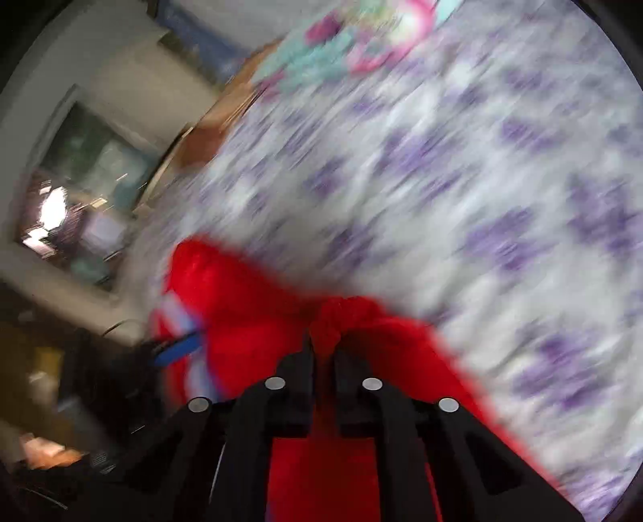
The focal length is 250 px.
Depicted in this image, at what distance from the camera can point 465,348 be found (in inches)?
3.85

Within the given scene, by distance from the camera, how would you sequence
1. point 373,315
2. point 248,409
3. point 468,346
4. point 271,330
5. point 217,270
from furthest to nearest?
point 217,270, point 271,330, point 373,315, point 468,346, point 248,409

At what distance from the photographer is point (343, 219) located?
177 mm

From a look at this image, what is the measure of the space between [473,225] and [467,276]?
0.030 m

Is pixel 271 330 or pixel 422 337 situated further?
pixel 271 330

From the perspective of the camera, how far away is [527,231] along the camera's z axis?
9.6 cm

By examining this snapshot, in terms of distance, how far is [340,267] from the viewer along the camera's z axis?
0.536 ft

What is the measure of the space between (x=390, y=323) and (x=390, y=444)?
0.064 m

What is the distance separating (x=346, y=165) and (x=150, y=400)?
28.2 cm

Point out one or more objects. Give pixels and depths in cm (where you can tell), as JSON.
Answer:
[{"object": "window", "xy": [80, 192]}, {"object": "red pants", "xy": [249, 313], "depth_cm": 16.7}]

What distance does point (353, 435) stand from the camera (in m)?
0.064

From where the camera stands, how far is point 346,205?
7.09 inches

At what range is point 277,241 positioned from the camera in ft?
0.675

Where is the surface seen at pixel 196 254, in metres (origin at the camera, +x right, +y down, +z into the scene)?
(-0.120, -0.018, 0.214)

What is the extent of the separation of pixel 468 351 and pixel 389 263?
2.72 inches

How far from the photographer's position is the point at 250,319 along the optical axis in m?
0.165

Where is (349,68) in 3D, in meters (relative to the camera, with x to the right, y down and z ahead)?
(0.036, -0.284, 0.254)

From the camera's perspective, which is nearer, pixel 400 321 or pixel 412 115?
pixel 400 321
